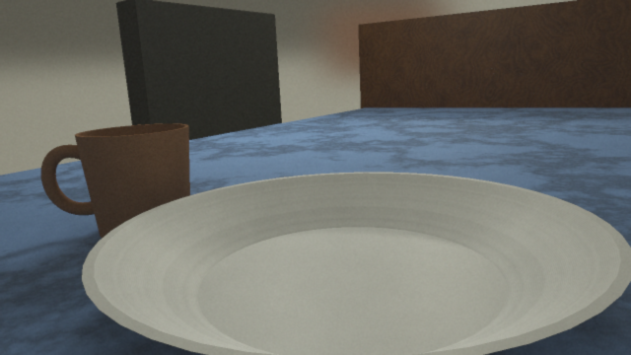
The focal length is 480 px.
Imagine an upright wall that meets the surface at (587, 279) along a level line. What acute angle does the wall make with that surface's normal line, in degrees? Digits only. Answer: 35
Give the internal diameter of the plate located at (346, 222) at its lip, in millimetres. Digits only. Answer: 239
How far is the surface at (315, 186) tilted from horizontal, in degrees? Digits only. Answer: 35
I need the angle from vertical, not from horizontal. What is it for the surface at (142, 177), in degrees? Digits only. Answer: 5
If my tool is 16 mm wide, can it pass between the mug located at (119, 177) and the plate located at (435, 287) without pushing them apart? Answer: yes
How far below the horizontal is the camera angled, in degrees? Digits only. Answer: 12
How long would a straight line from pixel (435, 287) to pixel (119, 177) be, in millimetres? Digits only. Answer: 216
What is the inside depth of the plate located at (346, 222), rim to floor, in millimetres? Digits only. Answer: 29
